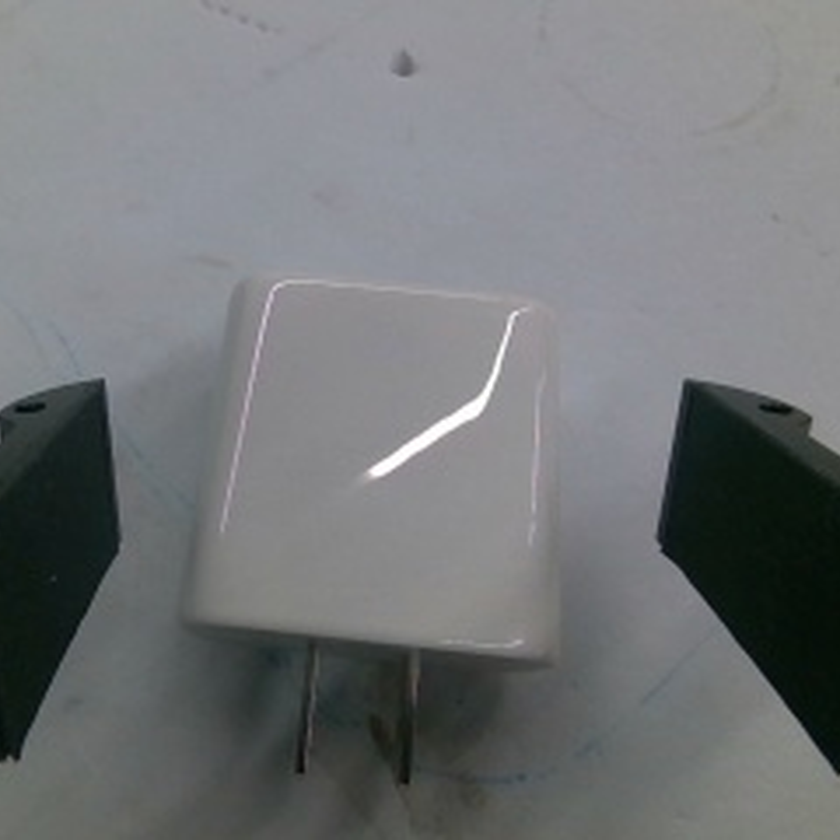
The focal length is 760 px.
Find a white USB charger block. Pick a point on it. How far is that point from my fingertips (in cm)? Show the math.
Where the fingertips would meet: pixel (387, 470), depth ≈ 11.4 cm
White USB charger block: pixel (379, 488), depth ≈ 9.9 cm
Forward = object depth − fingertip depth = 9.9 − 11.4 = -1.5 cm
Right of the fingertips ≈ -0.2 cm
Down from the fingertips ≈ 0.1 cm
Distance = √(forward² + right² + down²) = √((-1.5)² + (-0.2)² + 0.1²) = 1.5 cm
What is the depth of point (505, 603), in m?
0.09
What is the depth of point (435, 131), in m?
0.15
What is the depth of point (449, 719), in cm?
11.1
